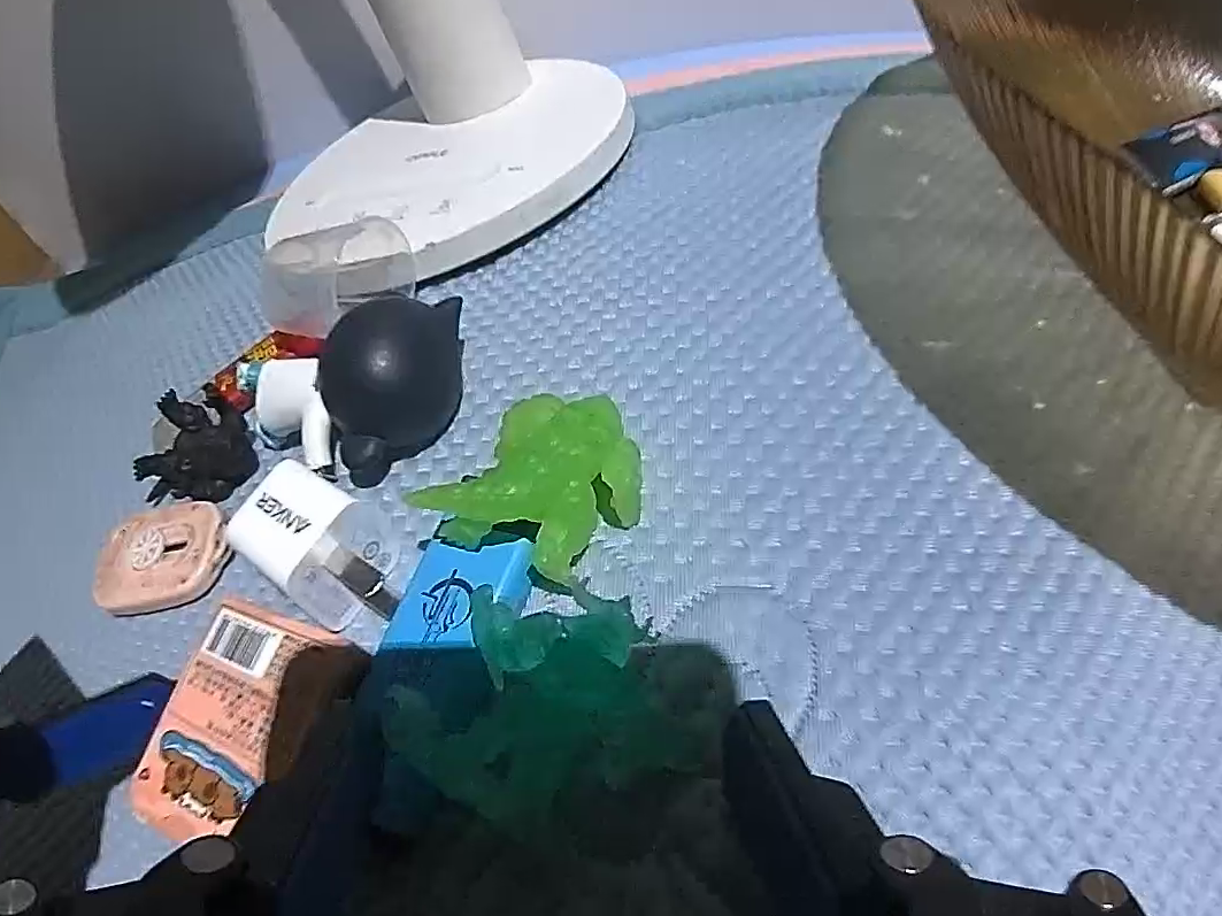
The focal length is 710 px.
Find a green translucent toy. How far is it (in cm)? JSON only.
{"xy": [566, 472], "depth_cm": 14.2}
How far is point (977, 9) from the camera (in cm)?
14.7
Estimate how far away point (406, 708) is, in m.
0.136
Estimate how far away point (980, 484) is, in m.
0.132
